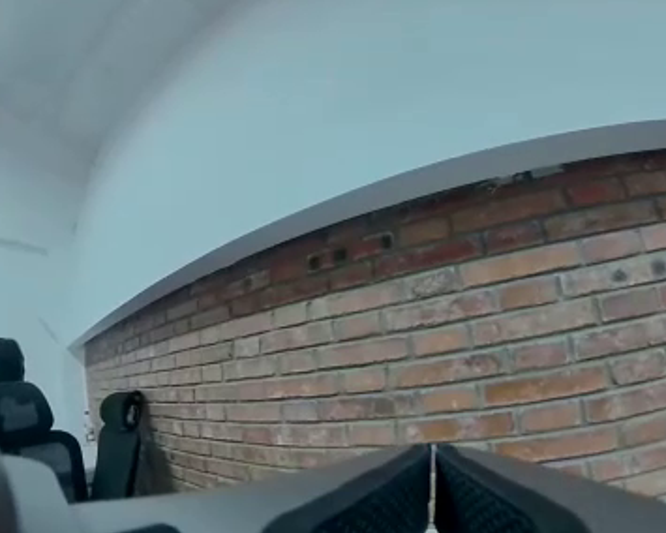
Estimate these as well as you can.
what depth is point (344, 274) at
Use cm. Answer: around 67.1 centimetres
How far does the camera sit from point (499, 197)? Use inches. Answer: around 19.7 inches
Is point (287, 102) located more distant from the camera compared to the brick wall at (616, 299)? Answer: yes
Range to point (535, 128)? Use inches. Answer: around 14.3 inches
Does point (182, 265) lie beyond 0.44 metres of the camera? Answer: yes
